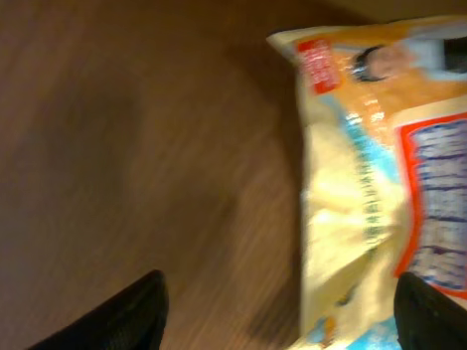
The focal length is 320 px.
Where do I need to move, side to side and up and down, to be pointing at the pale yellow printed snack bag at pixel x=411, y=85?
Right by 64 mm, up by 44 mm.
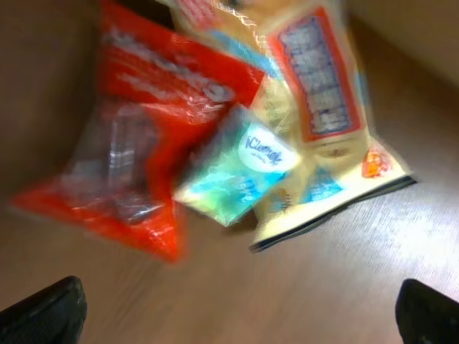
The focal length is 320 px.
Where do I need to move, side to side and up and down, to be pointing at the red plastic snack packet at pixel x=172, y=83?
Left by 40 mm, up by 43 mm.
